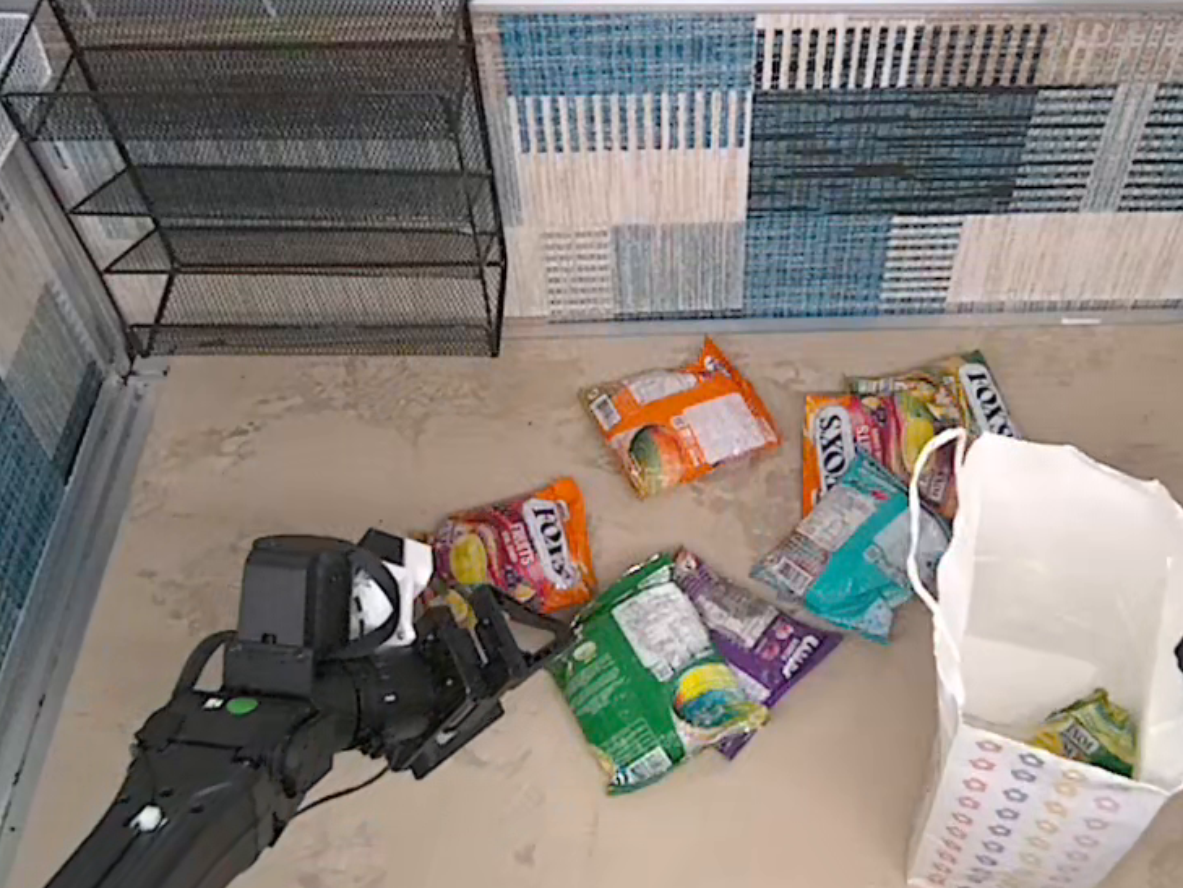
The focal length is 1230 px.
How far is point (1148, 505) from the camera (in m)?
0.774
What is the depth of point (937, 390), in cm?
112.3
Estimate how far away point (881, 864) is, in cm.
88.3
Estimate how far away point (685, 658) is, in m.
0.937
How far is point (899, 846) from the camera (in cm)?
86.4
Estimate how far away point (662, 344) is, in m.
1.250
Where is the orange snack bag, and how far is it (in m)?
(675, 426), 1.117 m
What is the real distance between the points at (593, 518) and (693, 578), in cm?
12.7
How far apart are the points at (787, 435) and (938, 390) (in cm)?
14.3
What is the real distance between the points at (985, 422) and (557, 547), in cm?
40.6
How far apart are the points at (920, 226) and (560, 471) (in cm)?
42.9
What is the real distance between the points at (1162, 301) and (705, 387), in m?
0.508
